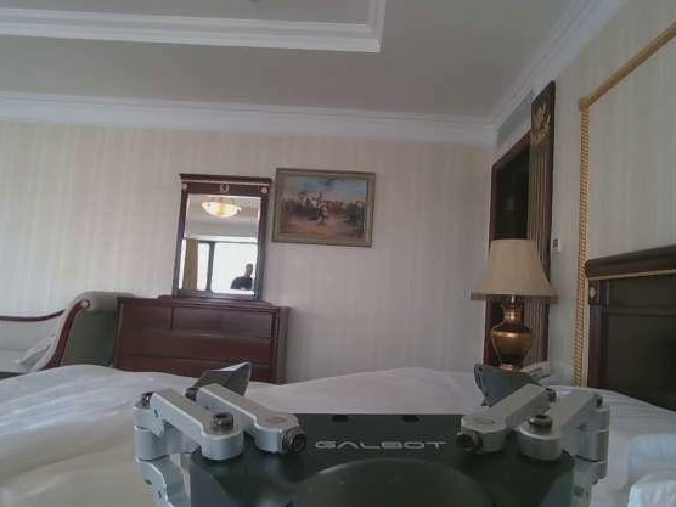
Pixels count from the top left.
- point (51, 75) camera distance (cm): 348.2
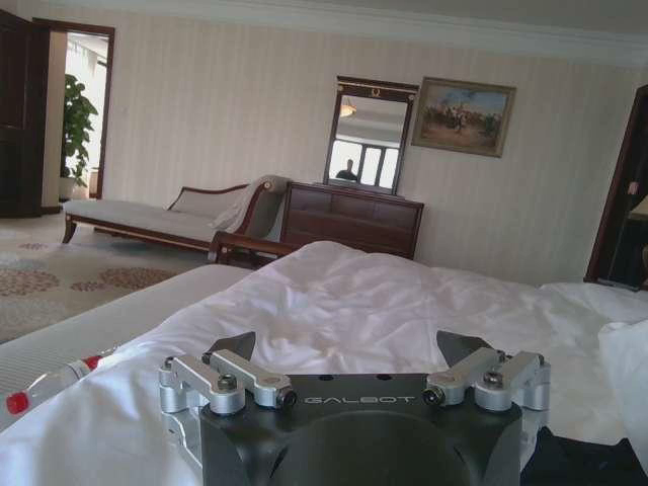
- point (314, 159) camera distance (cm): 367.8
